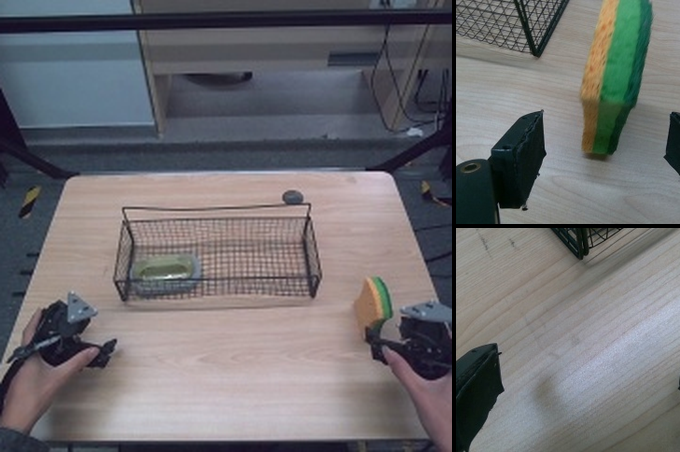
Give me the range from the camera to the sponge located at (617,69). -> 95 mm
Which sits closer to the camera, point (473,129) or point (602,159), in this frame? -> point (602,159)
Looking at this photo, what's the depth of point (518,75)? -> 217 mm
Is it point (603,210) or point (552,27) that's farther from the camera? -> point (552,27)
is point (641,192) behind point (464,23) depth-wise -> no
